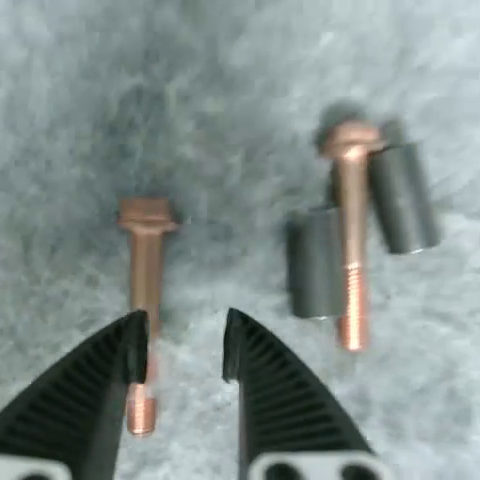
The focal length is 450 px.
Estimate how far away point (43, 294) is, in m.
0.138
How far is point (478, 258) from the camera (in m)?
0.158
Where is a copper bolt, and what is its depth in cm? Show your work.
Location: (145, 217)
Edge pixels: (146, 198), (155, 416)
Apparent span = √((155 − 146)² + (416 − 198)²) = 218 px
Real span ≈ 6.9 cm
Distance from the camera = focal length × real span ÷ apparent span = 450 × 6.9 ÷ 218 = 14.2 cm
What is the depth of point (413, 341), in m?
0.156
